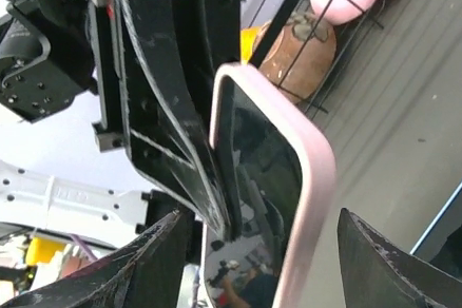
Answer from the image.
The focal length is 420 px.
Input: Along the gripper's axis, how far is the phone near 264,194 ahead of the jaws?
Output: around 11 millimeters
